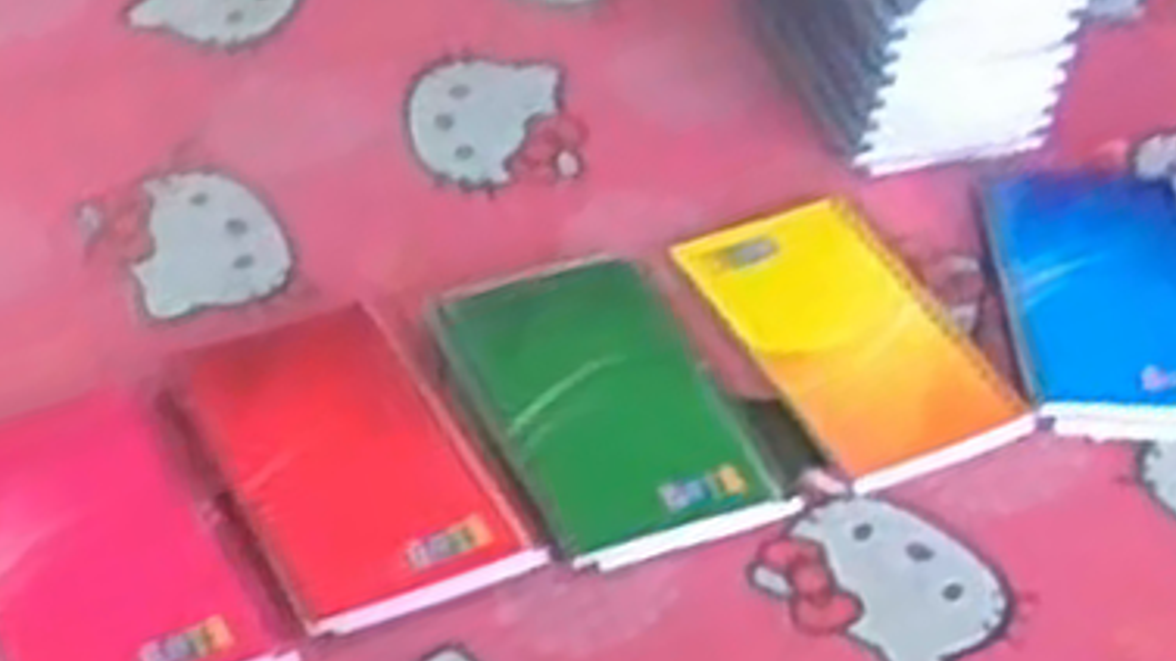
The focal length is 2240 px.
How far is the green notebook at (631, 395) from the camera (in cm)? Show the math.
Edges: (516, 281), (692, 545)
Real span ≈ 11.4 cm
Apparent span = sqrt((692 - 516)^2 + (545 - 281)^2) = 317 px
Depth = focal length * real span / apparent span = 2240 * 11.4 / 317 = 80.6 cm
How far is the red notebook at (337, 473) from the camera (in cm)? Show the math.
Edges: (266, 332), (432, 608)
Real span ≈ 11.2 cm
Apparent span = sqrt((432 - 266)^2 + (608 - 332)^2) = 322 px
Depth = focal length * real span / apparent span = 2240 * 11.2 / 322 = 77.9 cm
